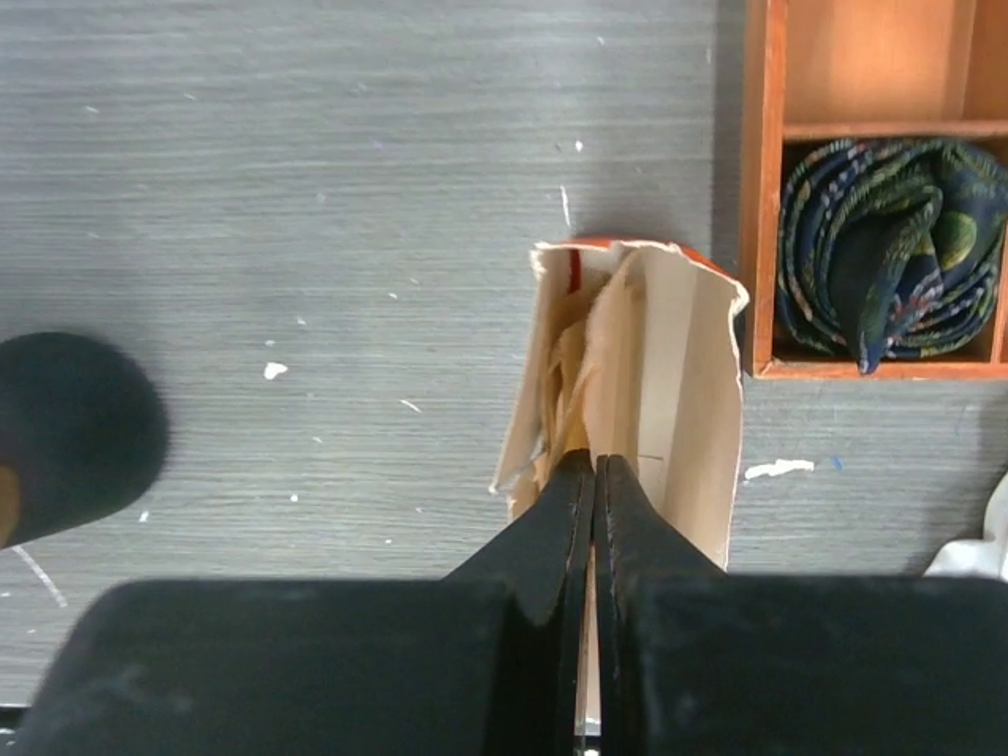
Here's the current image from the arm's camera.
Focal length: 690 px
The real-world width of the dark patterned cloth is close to 2.8 inches.
